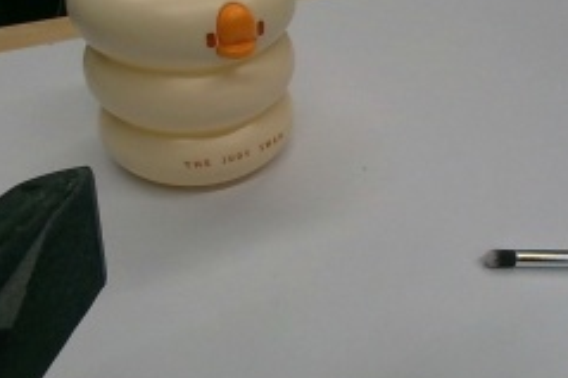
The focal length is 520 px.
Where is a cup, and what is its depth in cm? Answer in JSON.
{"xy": [181, 55], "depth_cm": 20.8}
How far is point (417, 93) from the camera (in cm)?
34.3
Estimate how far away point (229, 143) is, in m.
0.25
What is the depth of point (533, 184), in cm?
27.3
